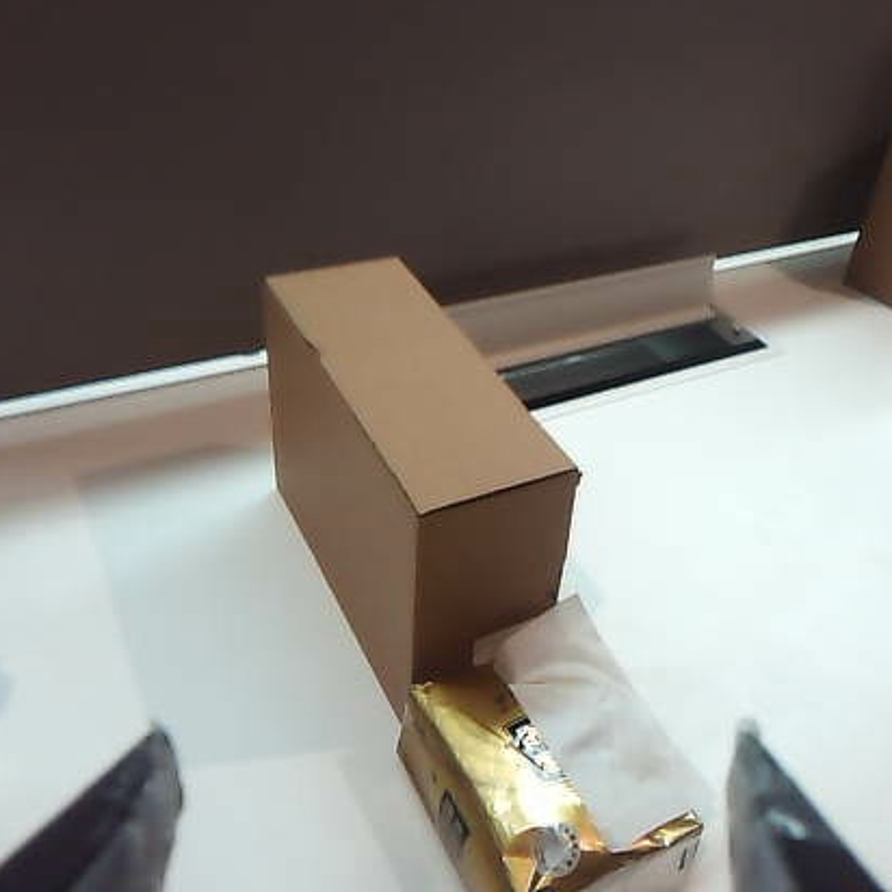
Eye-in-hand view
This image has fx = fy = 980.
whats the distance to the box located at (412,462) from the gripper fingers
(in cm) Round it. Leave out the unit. 40
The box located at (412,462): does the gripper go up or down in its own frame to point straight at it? down
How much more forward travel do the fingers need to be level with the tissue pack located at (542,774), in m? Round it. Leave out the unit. 0.26
